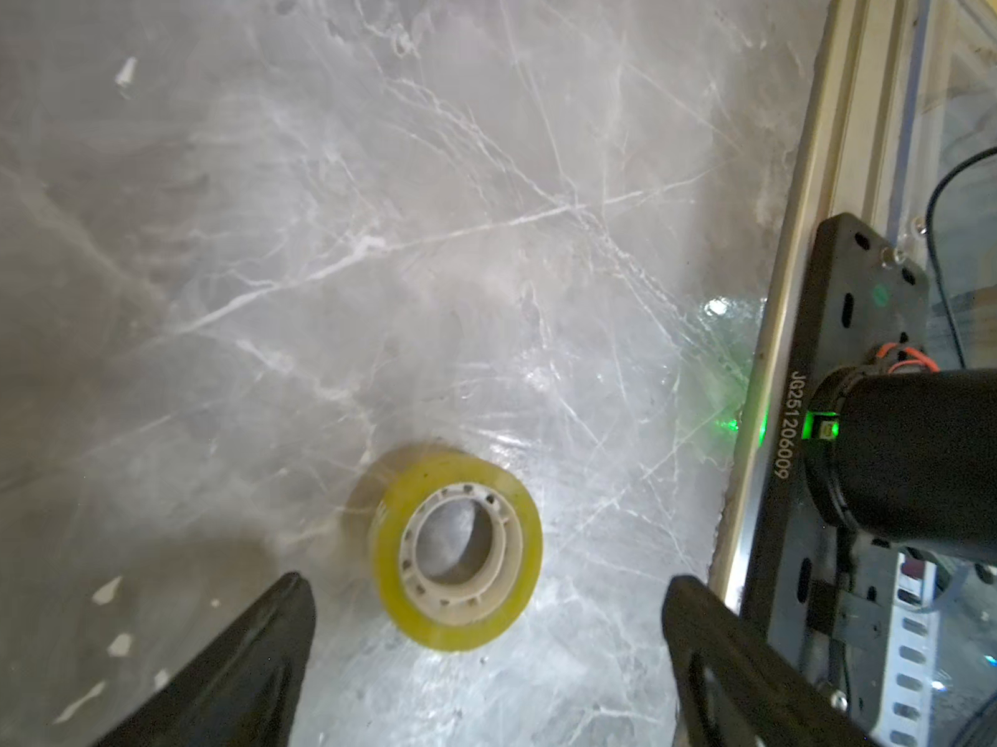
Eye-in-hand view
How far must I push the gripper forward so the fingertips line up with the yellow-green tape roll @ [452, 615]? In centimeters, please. roughly 1.1 centimeters
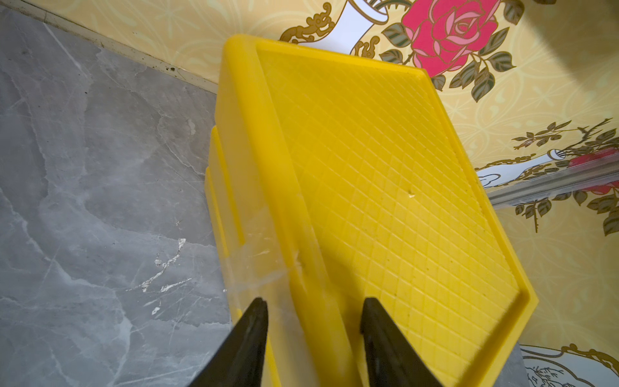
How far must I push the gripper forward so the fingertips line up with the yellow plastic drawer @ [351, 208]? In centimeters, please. roughly 3.6 centimeters
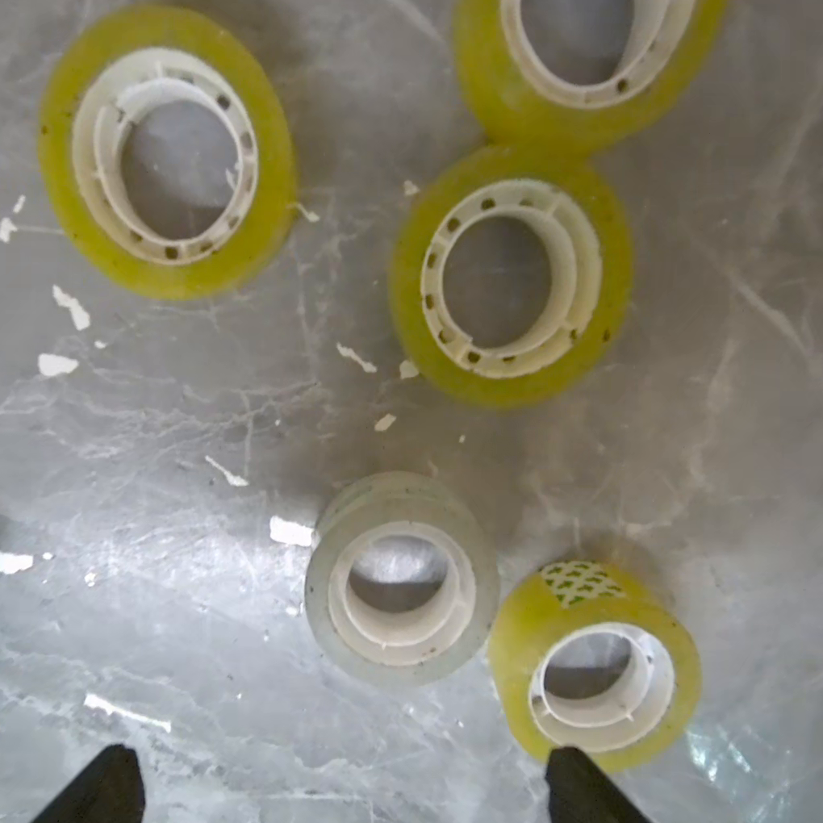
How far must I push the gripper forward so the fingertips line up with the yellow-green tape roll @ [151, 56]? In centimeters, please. roughly 6.1 centimeters
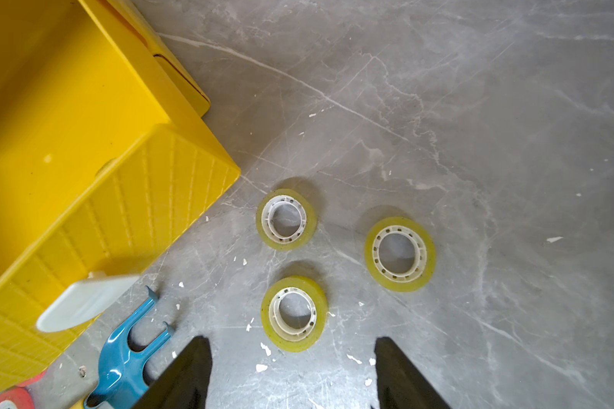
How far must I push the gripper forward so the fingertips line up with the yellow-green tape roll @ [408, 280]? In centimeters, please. roughly 7.2 centimeters
